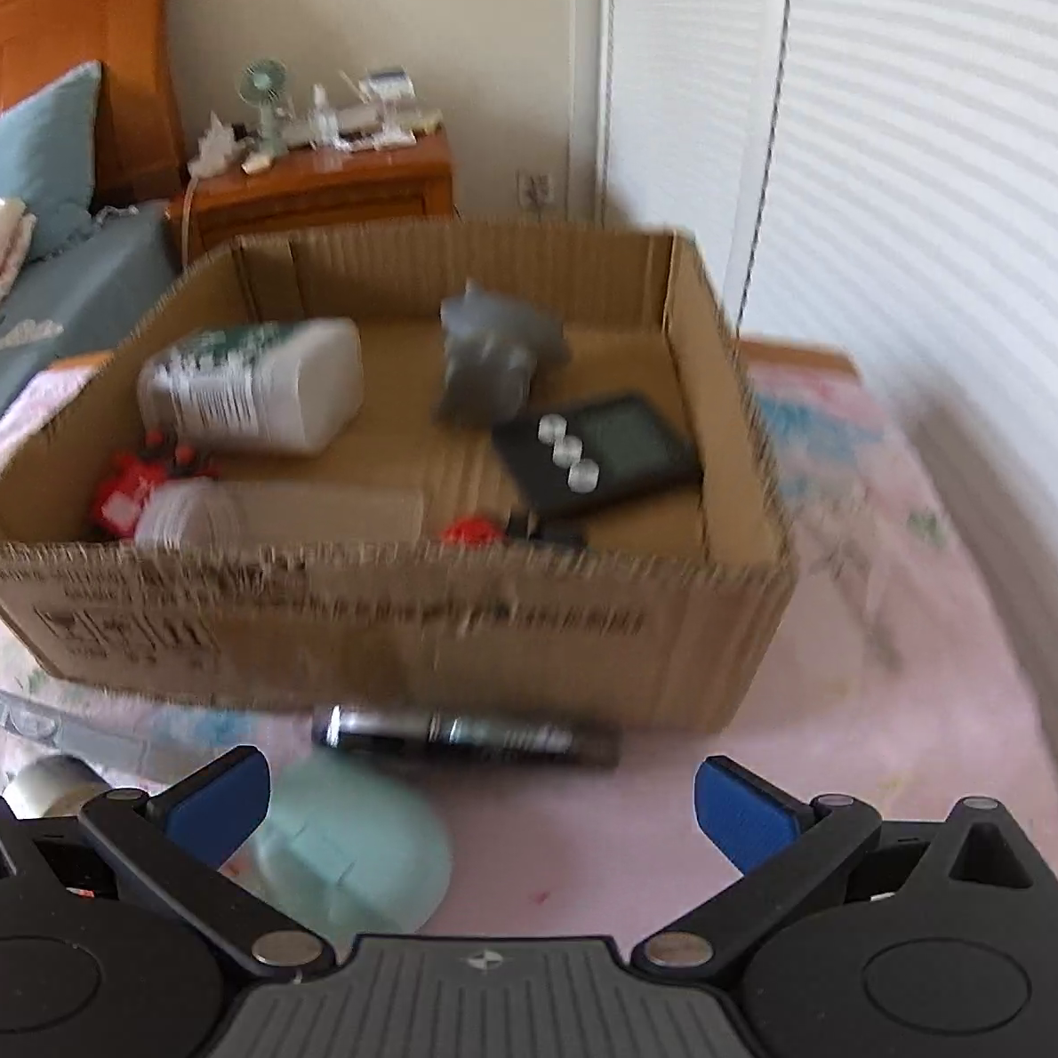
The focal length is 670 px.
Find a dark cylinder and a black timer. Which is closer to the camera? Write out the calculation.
Dark cylinder: pixel (462, 733), depth ≈ 17.2 cm
Black timer: pixel (596, 452), depth ≈ 24.1 cm
Comparison: 17.2 < 24.1
Answer: dark cylinder
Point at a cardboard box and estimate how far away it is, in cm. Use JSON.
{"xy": [383, 617], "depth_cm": 16.1}
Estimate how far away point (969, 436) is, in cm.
34.8
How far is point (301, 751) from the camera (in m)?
0.202
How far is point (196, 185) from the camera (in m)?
0.899
